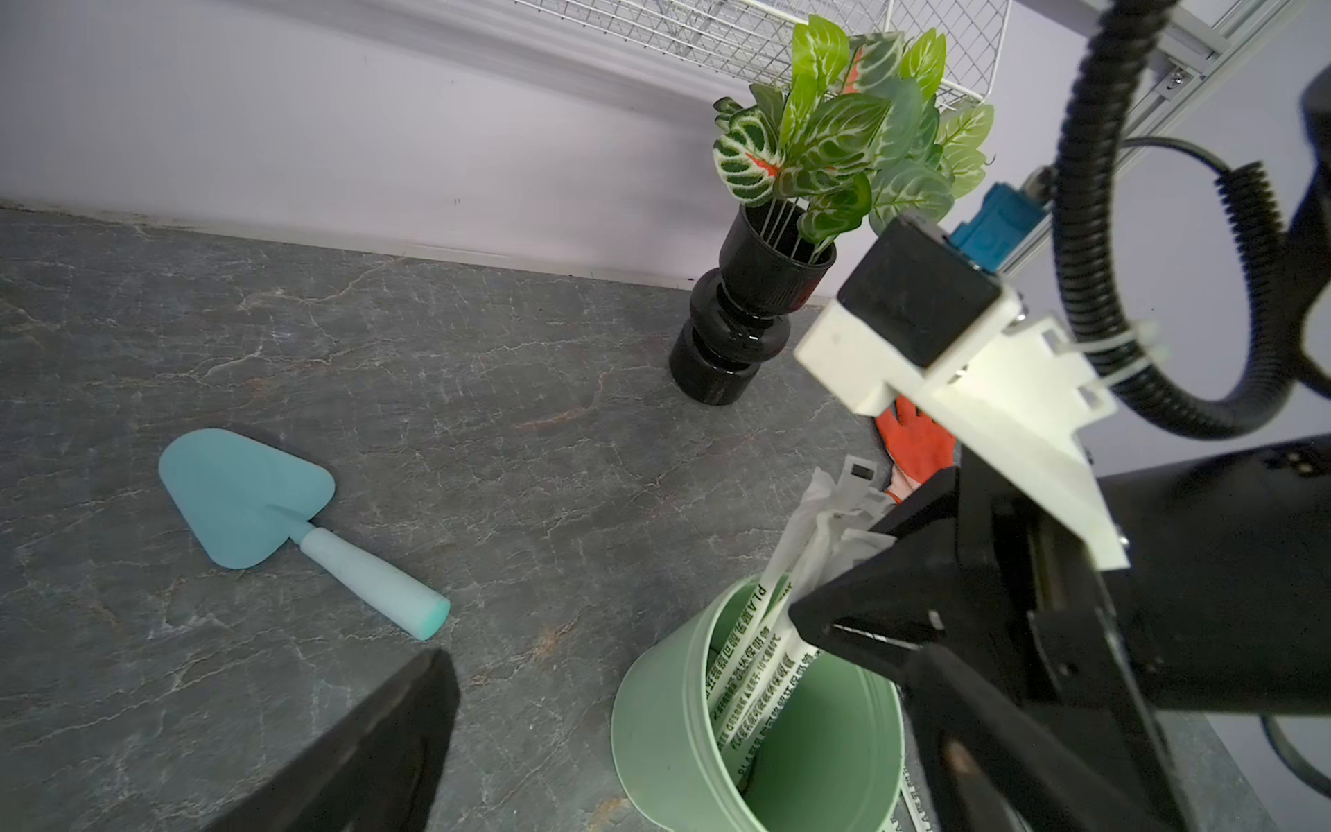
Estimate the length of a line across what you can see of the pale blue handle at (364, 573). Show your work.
Physical span ~ 10.7 cm
Edge pixels: (305, 534), (442, 625)
Span in the image = sqrt((442 - 305)**2 + (625 - 534)**2) = 164 px
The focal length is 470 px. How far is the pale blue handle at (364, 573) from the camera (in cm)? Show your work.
Distance = focal length * physical span / span in the image = 470 * 10.7 / 164 = 30.7 cm
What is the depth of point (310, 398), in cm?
36.5
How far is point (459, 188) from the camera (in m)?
0.468
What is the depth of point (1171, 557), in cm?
10.5
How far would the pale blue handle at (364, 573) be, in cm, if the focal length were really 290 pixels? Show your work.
Distance = focal length * physical span / span in the image = 290 * 10.7 / 164 = 18.9 cm
